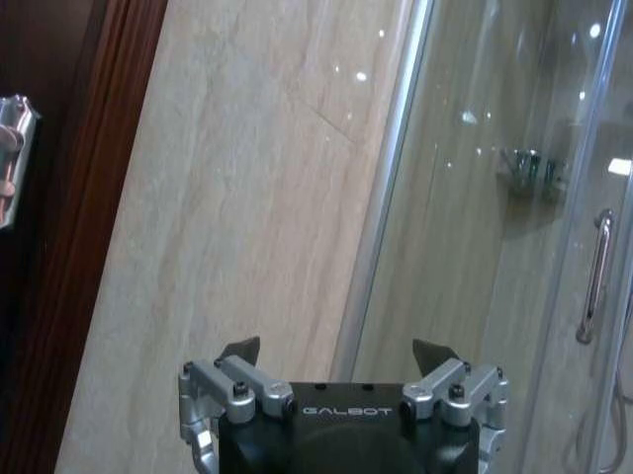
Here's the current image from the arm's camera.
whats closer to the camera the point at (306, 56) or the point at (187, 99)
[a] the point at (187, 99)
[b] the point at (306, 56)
a
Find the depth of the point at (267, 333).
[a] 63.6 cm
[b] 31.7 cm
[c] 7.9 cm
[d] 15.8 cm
a
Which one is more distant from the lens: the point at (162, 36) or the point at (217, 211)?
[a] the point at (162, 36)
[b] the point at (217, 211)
b
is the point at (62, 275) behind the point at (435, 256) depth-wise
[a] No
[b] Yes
a
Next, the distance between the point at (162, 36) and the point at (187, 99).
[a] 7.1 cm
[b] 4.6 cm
a
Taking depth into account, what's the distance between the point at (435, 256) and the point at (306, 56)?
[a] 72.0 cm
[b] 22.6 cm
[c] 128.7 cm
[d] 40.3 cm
d
